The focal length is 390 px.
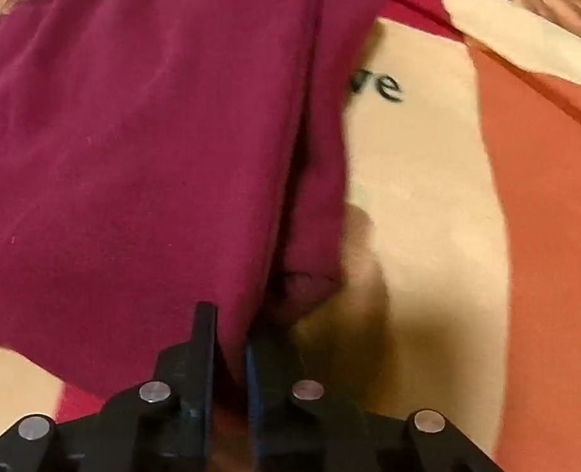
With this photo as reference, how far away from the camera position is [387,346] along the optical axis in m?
0.14

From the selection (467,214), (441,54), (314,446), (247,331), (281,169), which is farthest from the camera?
(441,54)

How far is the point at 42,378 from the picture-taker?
0.472 feet

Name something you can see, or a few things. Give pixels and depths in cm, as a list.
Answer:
- garment (103,158): 14.3 cm

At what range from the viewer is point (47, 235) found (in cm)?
13.2

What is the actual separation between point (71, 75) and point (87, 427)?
186 mm

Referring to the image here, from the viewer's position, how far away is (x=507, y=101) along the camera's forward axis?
0.19m

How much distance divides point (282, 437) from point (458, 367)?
95 millimetres

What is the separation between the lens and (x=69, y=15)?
0.18 meters

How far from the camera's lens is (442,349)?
140 mm

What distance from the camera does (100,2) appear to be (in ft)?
0.60

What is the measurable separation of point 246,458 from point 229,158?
0.11 m

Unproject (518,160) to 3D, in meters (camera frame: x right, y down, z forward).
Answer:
(0.121, -0.037, 0.178)

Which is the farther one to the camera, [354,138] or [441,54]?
[441,54]

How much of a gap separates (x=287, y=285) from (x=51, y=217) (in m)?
0.10

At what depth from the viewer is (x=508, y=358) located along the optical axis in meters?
0.14

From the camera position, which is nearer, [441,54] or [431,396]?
[431,396]

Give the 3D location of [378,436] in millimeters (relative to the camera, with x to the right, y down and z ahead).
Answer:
(19, 41, 72)
